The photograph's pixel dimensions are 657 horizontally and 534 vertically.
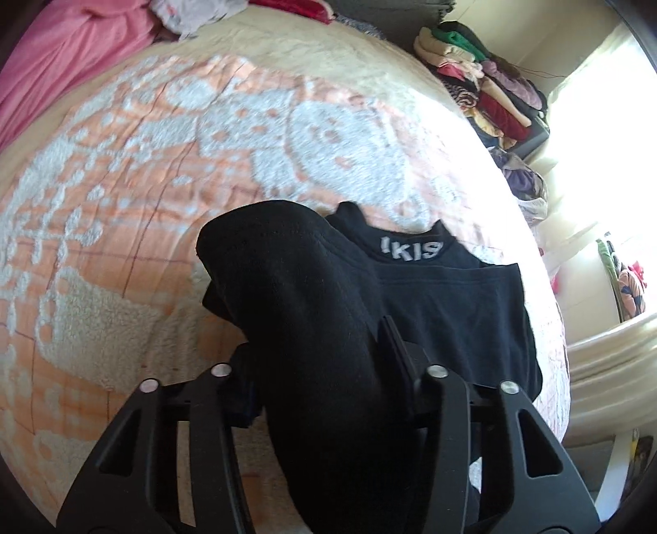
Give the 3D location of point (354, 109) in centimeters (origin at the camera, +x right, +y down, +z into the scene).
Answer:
(4.6, -26.2, 37.7)

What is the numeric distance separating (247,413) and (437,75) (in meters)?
1.720

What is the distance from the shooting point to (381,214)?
0.276 meters

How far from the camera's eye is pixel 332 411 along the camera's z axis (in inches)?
3.02

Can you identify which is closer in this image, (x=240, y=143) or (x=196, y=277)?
(x=196, y=277)

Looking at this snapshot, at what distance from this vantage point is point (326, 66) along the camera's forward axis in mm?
461

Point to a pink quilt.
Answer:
[62,54]

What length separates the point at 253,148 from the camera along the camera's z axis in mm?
241

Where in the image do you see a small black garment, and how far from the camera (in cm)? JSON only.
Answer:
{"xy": [448, 304], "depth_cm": 23.4}

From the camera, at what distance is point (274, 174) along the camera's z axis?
0.236 meters

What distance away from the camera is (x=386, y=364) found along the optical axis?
0.322ft

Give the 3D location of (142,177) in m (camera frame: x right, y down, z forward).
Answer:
(-0.167, -0.076, 0.174)

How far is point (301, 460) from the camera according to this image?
7.0 cm

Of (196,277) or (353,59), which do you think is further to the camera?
(353,59)

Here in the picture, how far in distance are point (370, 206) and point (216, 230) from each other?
7.68 inches

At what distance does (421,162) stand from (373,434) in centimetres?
41.4

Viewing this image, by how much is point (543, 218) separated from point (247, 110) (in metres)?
1.699

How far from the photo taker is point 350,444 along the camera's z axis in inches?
2.77

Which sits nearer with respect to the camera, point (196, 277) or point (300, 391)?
point (300, 391)
